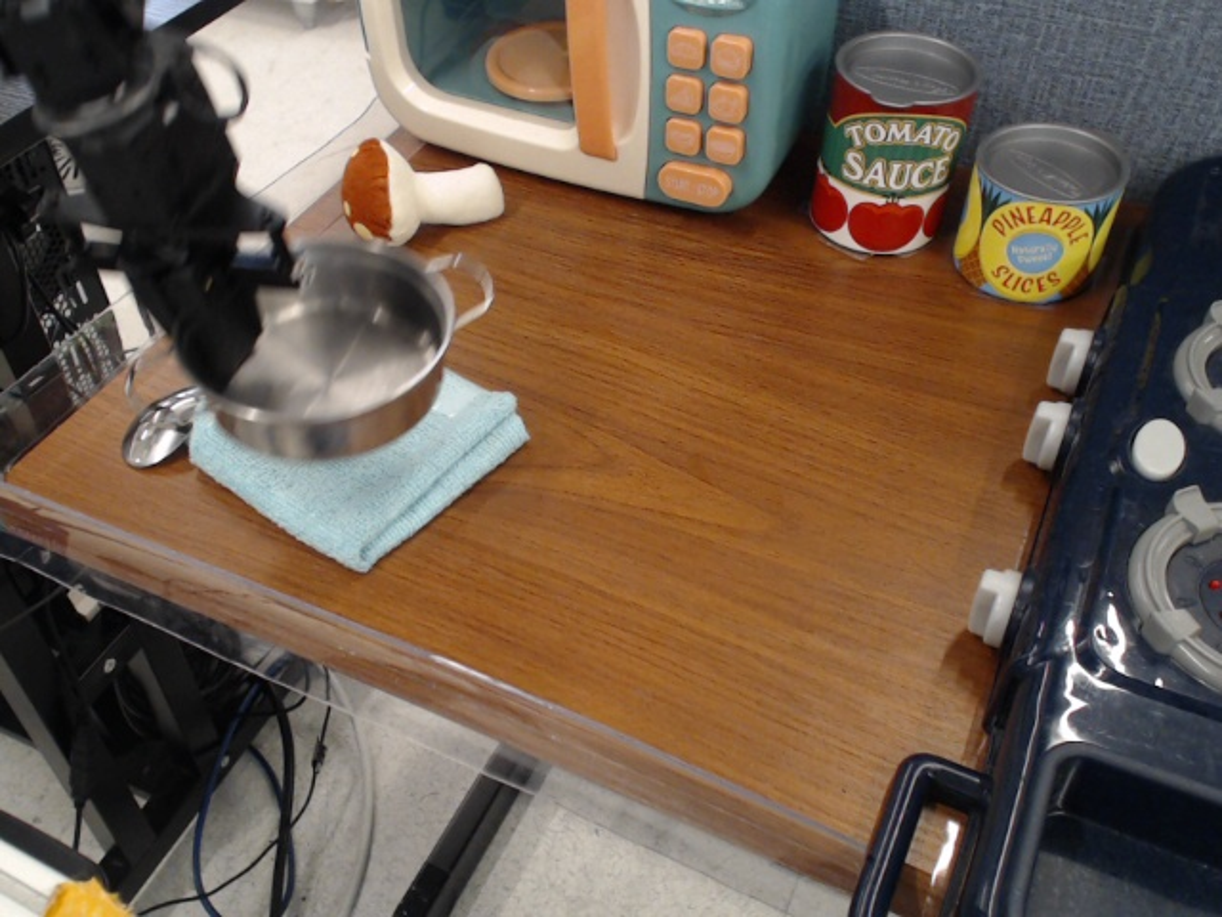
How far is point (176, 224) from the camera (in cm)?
39.4
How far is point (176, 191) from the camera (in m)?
0.392
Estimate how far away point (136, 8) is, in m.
0.371
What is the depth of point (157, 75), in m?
0.378
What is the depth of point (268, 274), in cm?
40.3
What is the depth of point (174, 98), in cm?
38.6
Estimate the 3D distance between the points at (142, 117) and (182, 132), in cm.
1.9
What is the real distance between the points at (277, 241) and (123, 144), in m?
0.055
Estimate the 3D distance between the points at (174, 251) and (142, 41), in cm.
7.7
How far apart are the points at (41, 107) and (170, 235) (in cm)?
5.5
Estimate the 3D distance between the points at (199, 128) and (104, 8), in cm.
5.1
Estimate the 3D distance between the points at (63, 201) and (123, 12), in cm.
9.1
